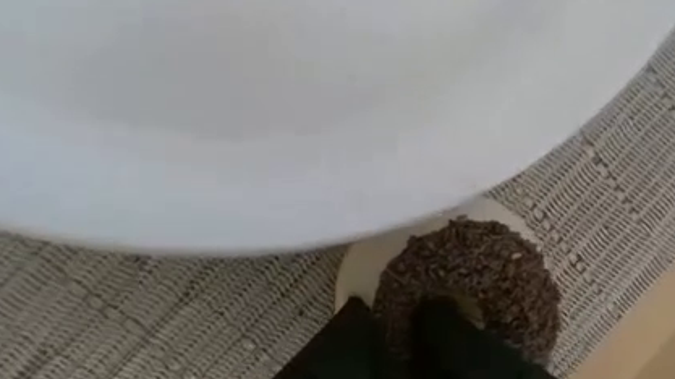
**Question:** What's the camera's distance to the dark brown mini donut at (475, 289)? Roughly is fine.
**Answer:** 11 cm or so.

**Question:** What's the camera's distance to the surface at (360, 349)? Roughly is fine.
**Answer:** 8 cm or so.

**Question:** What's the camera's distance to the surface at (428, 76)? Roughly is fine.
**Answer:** 10 cm or so.

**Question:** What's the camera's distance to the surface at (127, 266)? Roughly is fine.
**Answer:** 10 cm or so.

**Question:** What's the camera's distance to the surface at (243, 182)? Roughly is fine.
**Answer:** 9 cm or so.

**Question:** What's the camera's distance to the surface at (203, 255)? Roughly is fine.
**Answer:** 8 cm or so.

